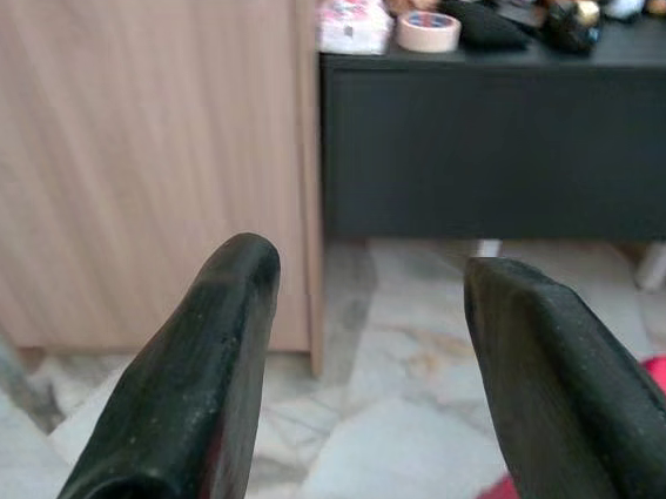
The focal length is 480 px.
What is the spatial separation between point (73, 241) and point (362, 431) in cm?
56.7

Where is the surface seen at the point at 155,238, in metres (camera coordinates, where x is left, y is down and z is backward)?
(0.257, -0.015, -0.692)

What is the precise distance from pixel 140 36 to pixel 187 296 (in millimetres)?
516

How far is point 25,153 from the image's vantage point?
1.965 ft

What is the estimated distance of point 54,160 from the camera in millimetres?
605

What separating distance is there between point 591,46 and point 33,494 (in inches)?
44.67

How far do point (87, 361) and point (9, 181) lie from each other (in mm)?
443

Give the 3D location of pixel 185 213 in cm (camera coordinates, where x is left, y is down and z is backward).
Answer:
(20.4, -5.0, -65.9)

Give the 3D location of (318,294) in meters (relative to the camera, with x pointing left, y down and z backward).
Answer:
(0.023, 0.073, -0.783)

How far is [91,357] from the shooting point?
37.31 inches

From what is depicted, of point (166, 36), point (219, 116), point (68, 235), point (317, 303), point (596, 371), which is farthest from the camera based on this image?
point (317, 303)

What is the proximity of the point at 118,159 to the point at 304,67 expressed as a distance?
0.874 ft

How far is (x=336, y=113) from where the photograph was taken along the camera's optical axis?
0.73 metres

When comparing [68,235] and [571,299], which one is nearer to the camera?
[571,299]

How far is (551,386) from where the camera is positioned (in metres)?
0.07

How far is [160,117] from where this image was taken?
0.56m

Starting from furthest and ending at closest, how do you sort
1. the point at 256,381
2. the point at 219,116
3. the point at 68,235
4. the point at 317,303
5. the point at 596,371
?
the point at 317,303 > the point at 68,235 > the point at 219,116 > the point at 256,381 > the point at 596,371

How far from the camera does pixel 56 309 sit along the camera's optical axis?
0.80 m

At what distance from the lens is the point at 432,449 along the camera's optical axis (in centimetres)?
82.9

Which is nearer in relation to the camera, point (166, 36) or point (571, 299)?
point (571, 299)

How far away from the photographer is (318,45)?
679 mm

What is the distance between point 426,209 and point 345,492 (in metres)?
0.49

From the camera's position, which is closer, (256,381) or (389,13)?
(256,381)
